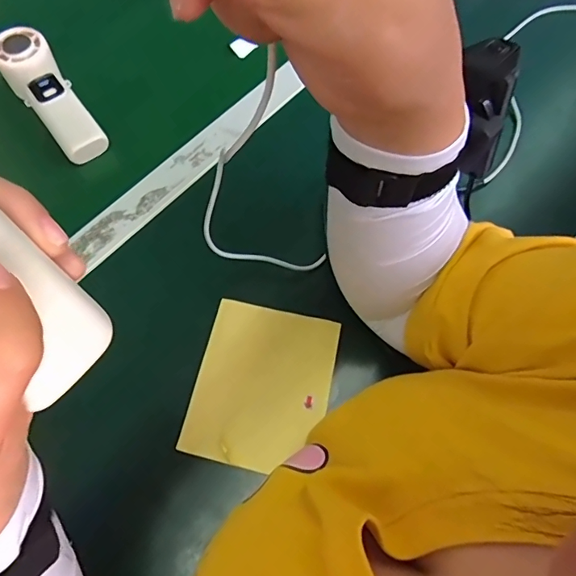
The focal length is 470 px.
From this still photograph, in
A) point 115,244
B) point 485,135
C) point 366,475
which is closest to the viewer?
point 485,135

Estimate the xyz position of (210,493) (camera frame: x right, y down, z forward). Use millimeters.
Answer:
(-78, 202, 474)

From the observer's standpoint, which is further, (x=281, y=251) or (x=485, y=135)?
(x=281, y=251)

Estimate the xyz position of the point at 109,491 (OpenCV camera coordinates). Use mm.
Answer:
(-165, 185, 431)

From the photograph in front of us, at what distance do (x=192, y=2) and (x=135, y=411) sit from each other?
1.365ft

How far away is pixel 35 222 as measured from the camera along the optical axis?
0.14 meters

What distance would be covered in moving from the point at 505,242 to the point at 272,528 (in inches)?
8.13

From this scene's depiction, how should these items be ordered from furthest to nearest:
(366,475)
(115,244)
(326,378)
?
(115,244) > (326,378) > (366,475)

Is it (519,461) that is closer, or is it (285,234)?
(519,461)

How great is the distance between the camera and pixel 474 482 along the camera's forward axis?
0.21 meters

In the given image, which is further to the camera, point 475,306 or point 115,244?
point 115,244

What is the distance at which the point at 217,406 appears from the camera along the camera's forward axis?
13.47 inches

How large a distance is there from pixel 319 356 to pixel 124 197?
236 mm

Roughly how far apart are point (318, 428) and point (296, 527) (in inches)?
3.25

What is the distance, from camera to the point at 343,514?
233mm

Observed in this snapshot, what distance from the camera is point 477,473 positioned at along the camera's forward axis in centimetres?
21.3

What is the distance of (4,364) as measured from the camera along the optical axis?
0.332ft

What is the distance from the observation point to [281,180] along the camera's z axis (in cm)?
35.4

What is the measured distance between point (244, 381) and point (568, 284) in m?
0.21

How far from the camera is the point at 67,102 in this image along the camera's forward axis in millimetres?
444

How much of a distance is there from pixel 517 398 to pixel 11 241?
0.22m

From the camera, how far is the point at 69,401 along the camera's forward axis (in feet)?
1.42

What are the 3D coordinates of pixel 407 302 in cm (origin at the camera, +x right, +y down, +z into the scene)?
(7.7, 0.9, 31.2)
